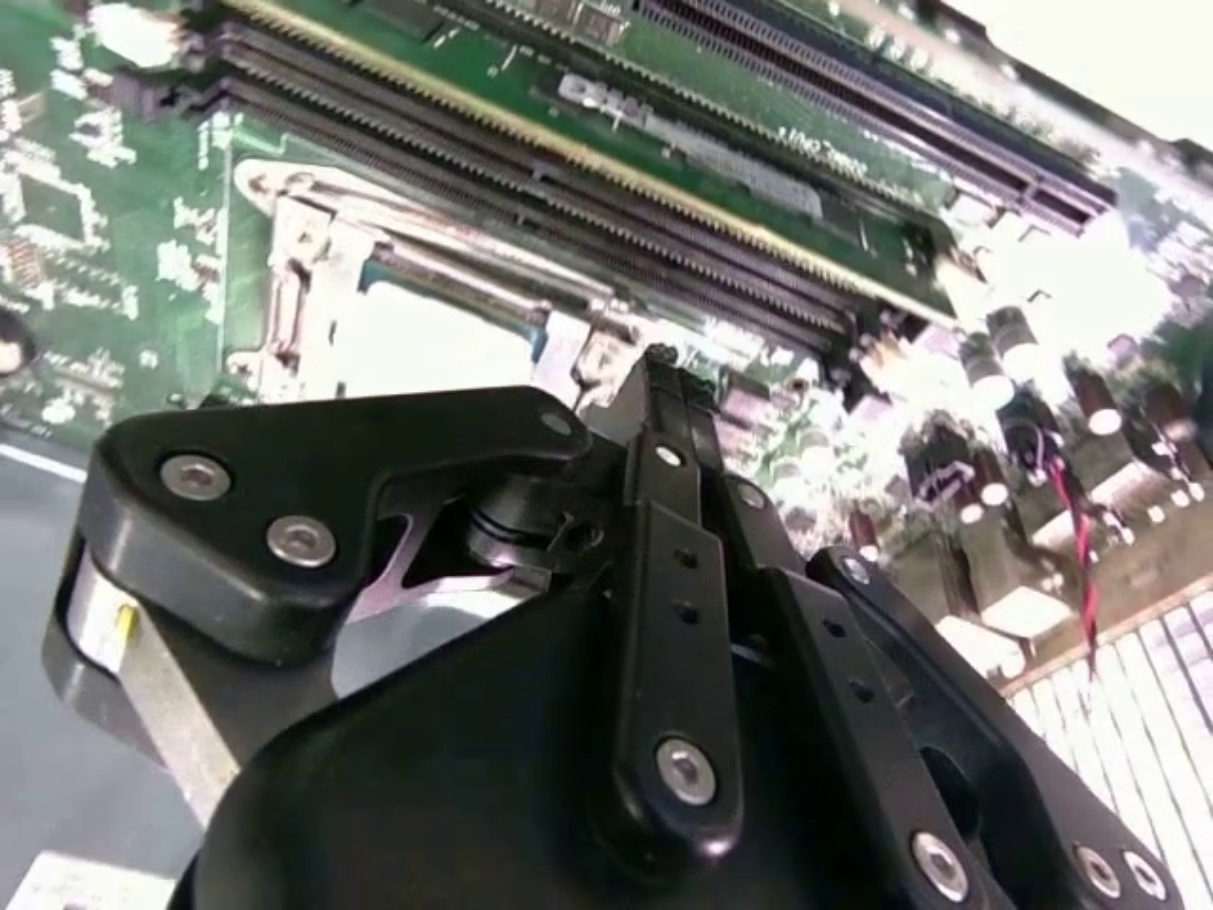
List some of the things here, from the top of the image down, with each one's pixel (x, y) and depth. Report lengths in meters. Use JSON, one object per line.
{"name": "green motherboard", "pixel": [762, 182], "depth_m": 0.124}
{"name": "green RAM stick", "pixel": [884, 253], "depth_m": 0.127}
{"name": "black cylindrical capacitor", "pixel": [1014, 342], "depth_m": 0.155}
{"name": "black cylindrical capacitor", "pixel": [984, 372], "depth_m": 0.160}
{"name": "black cylindrical capacitor", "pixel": [1164, 404], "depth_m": 0.161}
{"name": "black cylindrical capacitor", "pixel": [1098, 406], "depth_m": 0.158}
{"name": "black cylindrical capacitor", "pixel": [990, 482], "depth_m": 0.175}
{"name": "black cylindrical capacitor", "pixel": [969, 507], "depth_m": 0.180}
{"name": "red wire", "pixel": [1083, 531], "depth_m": 0.159}
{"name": "black cylindrical capacitor", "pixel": [863, 533], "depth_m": 0.202}

